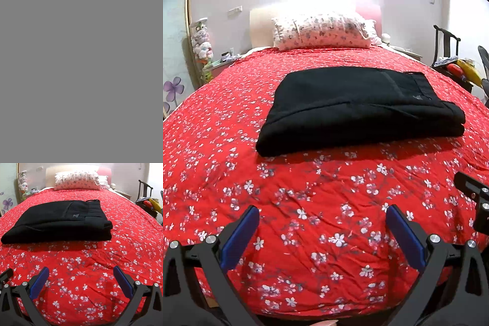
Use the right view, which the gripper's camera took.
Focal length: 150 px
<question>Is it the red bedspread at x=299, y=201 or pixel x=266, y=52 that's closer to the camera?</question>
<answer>red bedspread at x=299, y=201</answer>
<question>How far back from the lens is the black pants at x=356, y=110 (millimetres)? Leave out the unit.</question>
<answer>148</answer>
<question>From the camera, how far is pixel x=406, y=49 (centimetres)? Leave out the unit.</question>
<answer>141.7</answer>
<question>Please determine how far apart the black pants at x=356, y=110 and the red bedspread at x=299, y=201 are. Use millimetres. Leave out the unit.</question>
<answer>103</answer>
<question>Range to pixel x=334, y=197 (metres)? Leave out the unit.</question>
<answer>0.128</answer>
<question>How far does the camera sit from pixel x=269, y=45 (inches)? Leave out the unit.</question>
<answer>48.5</answer>
